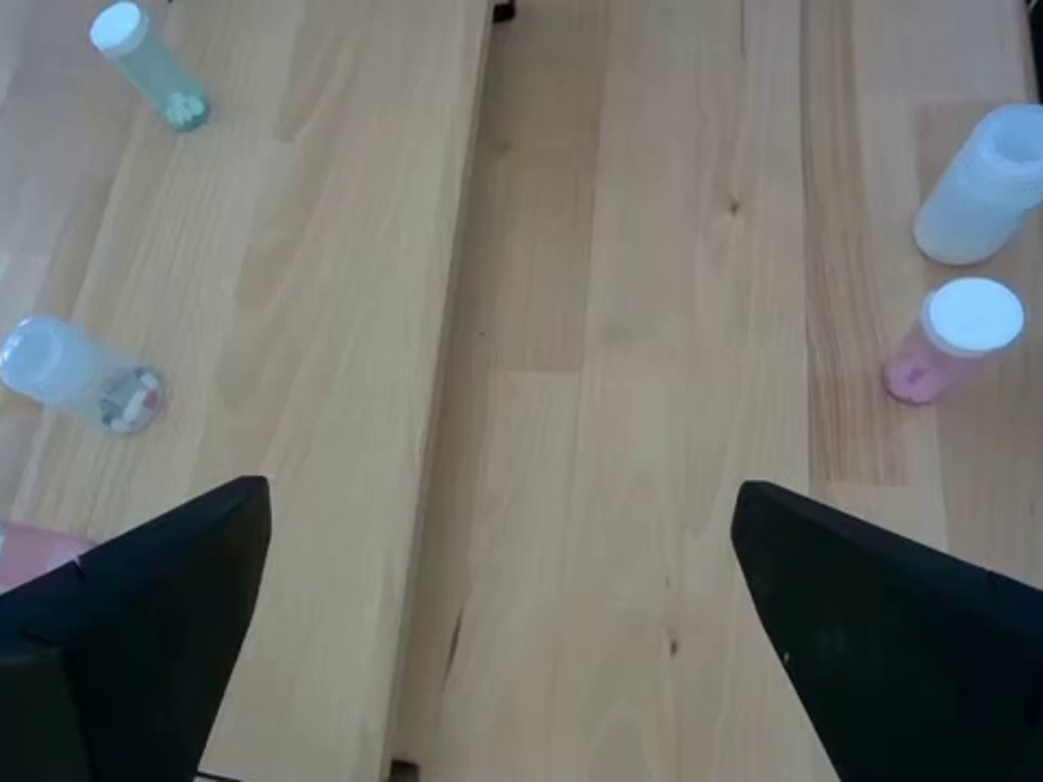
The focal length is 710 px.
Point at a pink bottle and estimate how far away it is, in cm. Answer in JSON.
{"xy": [970, 322], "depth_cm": 23.0}
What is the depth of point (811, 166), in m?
0.329
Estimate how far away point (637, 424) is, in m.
0.309
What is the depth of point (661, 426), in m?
0.306
